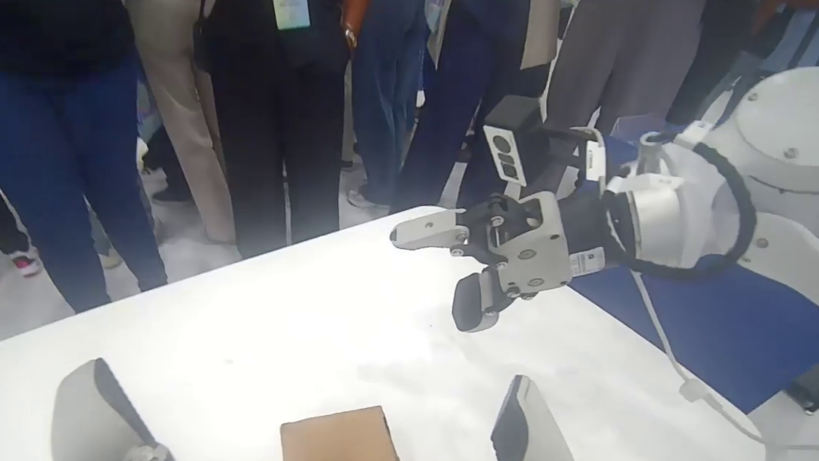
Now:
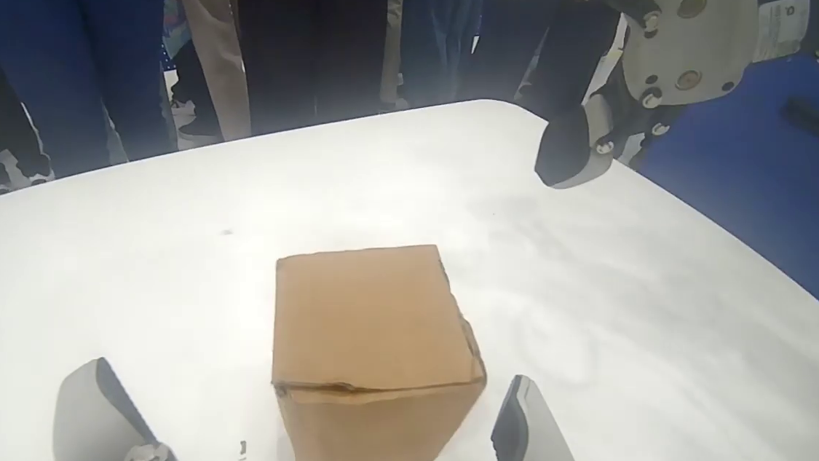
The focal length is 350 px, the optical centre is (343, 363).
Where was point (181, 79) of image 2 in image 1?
[151, 150]
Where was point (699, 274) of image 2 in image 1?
[586, 364]
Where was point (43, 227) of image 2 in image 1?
[75, 364]
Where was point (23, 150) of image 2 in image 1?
[0, 228]
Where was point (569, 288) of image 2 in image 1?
[486, 389]
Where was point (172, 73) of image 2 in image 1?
[141, 144]
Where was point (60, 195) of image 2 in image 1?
[83, 331]
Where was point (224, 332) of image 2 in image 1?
[237, 452]
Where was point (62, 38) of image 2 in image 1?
[49, 150]
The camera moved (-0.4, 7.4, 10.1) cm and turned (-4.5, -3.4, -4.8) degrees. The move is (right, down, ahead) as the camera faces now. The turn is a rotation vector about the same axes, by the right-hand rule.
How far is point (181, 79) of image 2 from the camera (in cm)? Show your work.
Same point in image 1: (151, 150)
Lens distortion: too large to triangulate
Depth ≈ 175.3 cm
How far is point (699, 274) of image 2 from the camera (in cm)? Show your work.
Same point in image 1: (586, 364)
Lens distortion: too large to triangulate
Depth ≈ 29.0 cm
